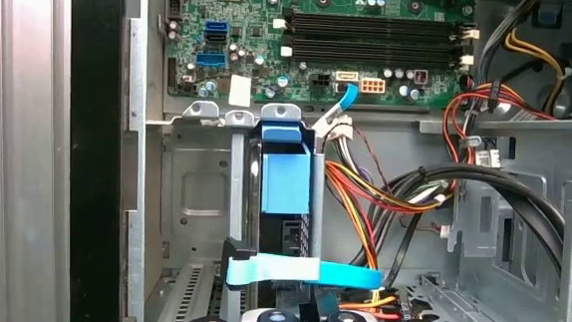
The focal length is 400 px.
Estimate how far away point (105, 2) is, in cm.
14.8
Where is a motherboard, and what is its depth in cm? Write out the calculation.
Location: (291, 1)
Edges: (168, 2), (474, 4)
Apparent size = √((474 − 168)² + (4 − 2)²) = 306 px
Physical size ≈ 24.5 cm
Depth = focal length × physical size ÷ apparent size = 400 × 24.5 ÷ 306 = 32.0 cm
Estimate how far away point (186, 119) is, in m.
0.17
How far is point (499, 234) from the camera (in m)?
0.34
